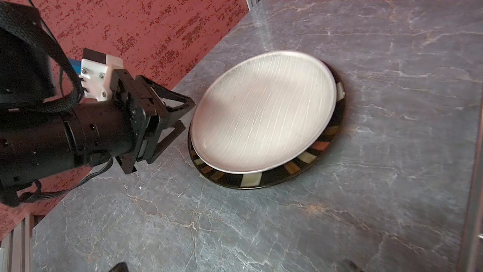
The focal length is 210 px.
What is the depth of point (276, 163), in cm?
24.1
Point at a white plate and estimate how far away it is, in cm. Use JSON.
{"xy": [263, 112], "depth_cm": 29.6}
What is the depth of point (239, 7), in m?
0.570
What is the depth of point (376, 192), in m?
0.210
